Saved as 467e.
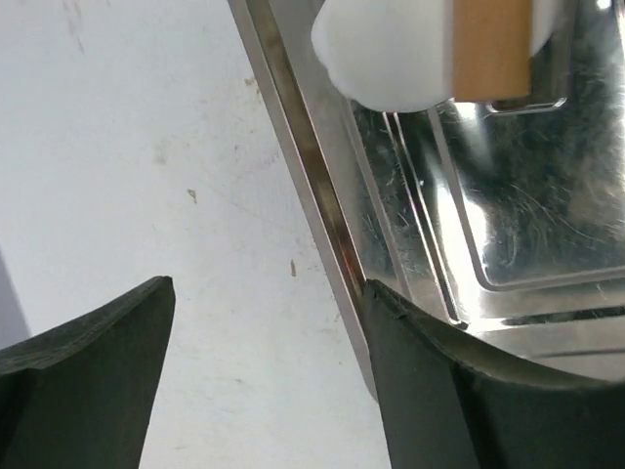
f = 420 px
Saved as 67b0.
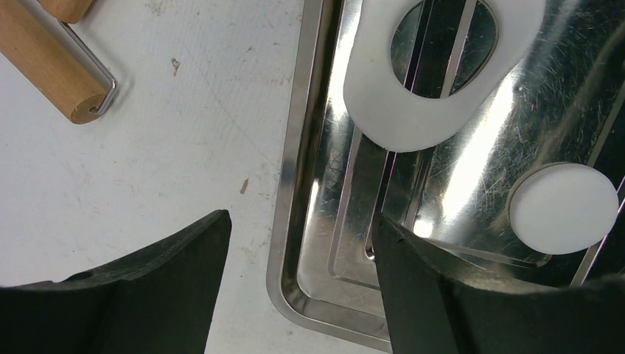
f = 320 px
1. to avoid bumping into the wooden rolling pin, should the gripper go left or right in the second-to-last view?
left
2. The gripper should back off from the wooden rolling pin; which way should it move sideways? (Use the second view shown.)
right
